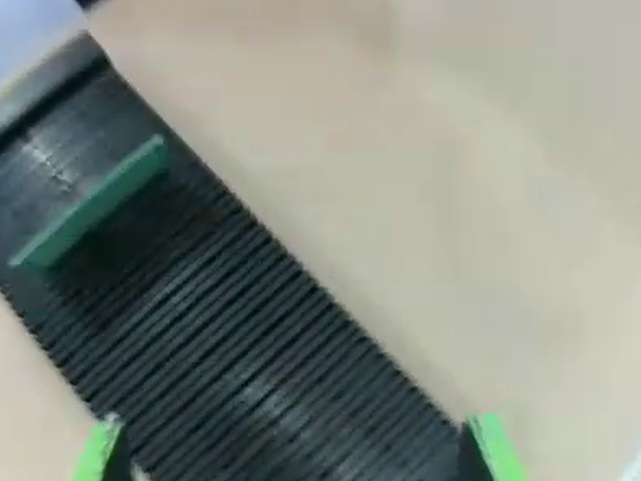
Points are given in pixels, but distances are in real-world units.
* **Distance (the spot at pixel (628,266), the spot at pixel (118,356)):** 0.404 m
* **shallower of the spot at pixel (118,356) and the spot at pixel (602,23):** the spot at pixel (118,356)
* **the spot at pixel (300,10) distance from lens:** 0.498 m
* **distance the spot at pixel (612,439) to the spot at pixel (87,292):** 0.410 m
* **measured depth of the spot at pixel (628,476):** 0.399 m
